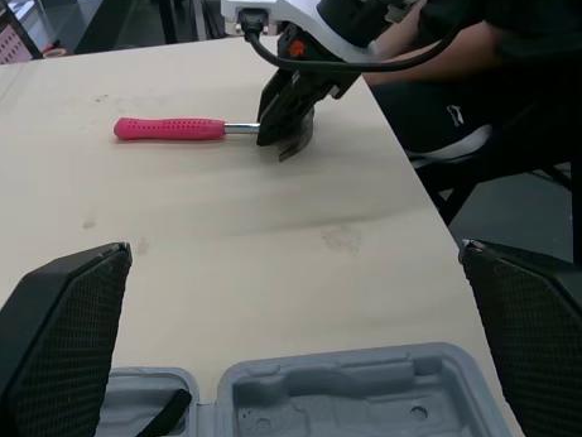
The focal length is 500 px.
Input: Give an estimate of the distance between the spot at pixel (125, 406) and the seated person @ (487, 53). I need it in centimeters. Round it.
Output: roughly 83cm
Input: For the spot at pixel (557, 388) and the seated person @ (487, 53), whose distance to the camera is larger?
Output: the seated person @ (487, 53)
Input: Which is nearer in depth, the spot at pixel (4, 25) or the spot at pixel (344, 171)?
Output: the spot at pixel (344, 171)
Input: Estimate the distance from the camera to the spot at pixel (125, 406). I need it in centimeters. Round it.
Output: roughly 23cm
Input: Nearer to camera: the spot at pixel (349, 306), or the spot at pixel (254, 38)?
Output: the spot at pixel (349, 306)
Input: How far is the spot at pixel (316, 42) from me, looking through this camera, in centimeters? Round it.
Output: roughly 35cm
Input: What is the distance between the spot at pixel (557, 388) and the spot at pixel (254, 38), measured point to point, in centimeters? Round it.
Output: roughly 31cm
